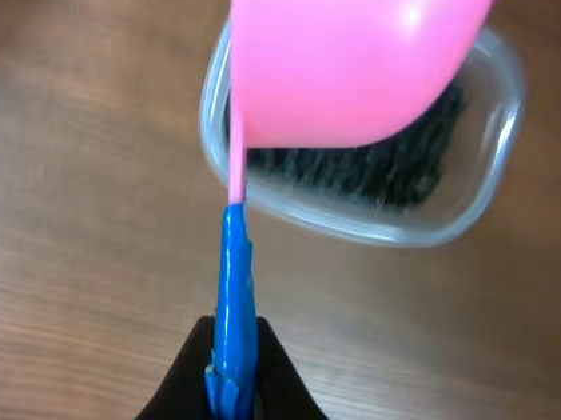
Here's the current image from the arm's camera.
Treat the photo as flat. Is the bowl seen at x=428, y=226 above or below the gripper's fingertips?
Above
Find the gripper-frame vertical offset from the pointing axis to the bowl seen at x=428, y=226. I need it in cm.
Down: 4.9 centimeters
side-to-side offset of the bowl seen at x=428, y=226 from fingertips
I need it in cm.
Right: 10.4 centimeters
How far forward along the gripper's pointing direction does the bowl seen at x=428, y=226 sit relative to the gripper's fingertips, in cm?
13.1 centimeters
